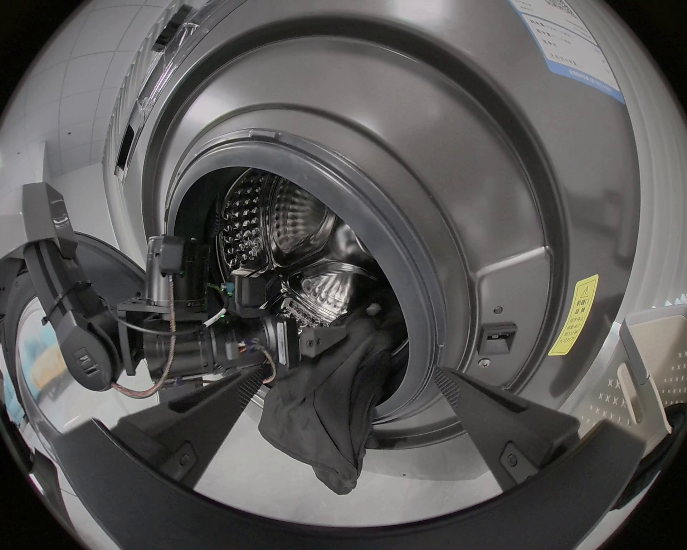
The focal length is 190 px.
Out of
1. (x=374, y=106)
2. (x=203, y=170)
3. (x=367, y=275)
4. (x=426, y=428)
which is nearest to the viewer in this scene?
(x=374, y=106)

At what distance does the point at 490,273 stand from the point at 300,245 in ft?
1.425

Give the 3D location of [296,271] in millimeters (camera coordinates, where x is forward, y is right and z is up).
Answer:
(510, -133, 6)

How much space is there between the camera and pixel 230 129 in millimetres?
92

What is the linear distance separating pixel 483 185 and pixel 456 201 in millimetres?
14

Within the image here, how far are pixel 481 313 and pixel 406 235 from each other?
6.2cm

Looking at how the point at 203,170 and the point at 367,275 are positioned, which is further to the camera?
the point at 367,275

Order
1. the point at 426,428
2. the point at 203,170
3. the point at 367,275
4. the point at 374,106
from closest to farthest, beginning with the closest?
the point at 374,106, the point at 203,170, the point at 426,428, the point at 367,275

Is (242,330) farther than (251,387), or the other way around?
(242,330)

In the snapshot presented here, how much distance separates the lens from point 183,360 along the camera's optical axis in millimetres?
111

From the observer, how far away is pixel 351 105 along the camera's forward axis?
0.223ft

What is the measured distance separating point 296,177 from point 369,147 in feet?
0.131

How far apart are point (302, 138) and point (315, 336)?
163 mm

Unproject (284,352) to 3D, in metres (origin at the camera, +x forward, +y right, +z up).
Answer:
(0.169, -0.058, -0.076)

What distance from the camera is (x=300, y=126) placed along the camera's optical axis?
0.080 m

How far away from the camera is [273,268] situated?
51.5 centimetres

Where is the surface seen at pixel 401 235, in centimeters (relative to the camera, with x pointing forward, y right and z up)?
(8.6, 2.7, 1.9)

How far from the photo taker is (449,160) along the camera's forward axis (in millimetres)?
65

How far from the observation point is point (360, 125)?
0.072m

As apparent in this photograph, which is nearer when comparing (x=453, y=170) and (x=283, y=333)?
(x=453, y=170)

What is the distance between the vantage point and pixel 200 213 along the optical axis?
17.6 centimetres

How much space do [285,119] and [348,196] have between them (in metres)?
0.058

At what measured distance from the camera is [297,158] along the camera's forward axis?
0.083 meters
